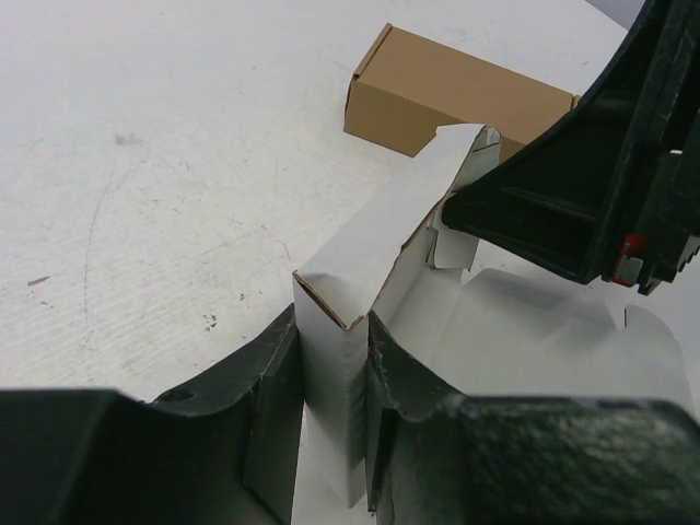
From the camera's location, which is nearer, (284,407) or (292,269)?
(284,407)

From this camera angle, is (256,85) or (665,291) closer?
(665,291)

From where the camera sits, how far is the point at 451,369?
0.845 feet

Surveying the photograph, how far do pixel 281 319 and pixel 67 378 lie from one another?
7.41 inches

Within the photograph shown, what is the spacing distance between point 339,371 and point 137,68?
0.386 metres

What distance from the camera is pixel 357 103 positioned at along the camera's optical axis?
1.145ft

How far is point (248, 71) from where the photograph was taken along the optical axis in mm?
402

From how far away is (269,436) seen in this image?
0.089 meters

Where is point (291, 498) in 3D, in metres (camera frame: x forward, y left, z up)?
(0.124, 0.016, -0.067)

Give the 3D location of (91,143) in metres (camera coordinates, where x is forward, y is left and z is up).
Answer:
(0.331, 0.199, 0.096)

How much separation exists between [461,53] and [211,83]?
225mm

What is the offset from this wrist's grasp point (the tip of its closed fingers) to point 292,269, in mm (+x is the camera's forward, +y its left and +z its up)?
(151, 33, 16)

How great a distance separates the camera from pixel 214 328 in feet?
0.888

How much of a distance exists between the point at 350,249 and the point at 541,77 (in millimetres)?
456

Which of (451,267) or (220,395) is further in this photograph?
(451,267)

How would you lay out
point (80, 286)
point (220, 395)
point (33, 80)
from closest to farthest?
point (220, 395) < point (80, 286) < point (33, 80)

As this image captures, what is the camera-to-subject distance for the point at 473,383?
25.5 centimetres

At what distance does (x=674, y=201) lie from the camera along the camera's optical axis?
131 mm

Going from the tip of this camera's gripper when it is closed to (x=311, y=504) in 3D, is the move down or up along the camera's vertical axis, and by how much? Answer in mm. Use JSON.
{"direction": "down", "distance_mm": 110}

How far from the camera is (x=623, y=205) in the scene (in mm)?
143

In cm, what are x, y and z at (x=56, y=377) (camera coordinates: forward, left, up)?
(24.2, 16.6, -6.3)

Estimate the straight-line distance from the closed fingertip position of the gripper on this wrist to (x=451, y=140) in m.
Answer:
0.097

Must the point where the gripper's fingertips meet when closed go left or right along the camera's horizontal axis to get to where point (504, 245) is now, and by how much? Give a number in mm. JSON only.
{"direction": "right", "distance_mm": 74}

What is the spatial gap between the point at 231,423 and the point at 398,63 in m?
0.355

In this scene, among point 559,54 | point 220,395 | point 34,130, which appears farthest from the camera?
point 559,54

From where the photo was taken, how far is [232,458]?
62mm

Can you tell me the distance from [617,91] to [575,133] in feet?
0.057
